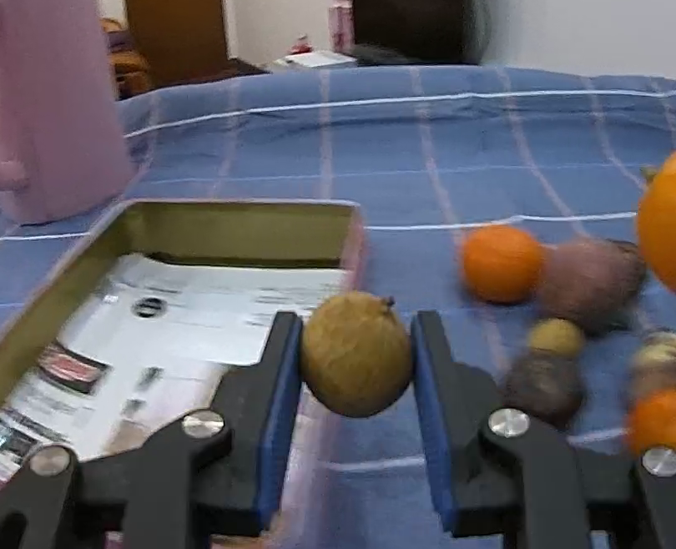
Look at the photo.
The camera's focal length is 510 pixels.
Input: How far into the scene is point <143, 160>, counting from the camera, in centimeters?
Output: 47.2 cm
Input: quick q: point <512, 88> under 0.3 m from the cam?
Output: No
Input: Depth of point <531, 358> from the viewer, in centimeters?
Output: 20.2 cm
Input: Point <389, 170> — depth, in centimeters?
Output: 41.9 cm
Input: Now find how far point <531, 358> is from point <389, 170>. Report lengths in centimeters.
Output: 25.2 cm
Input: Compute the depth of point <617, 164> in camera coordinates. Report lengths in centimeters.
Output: 41.0 cm
